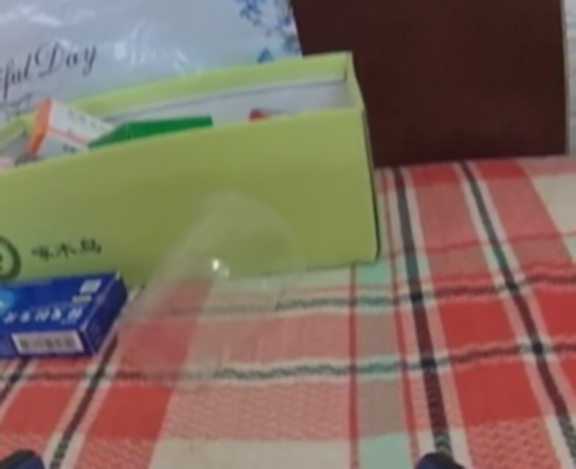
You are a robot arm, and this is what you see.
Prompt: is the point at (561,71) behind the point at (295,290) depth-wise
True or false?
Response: True.

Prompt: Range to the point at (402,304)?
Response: I'd estimate 11.0 inches.

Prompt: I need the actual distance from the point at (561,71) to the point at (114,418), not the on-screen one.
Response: They're about 15.7 inches apart.

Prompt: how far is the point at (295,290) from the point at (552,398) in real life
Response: The distance is about 5.7 inches.

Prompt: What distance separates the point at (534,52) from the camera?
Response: Maybe 16.0 inches.

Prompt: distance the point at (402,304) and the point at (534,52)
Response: It comes to 10.1 inches.

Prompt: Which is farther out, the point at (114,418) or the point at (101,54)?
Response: The point at (101,54) is deeper.

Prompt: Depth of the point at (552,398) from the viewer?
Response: 8.2 inches, roughly.

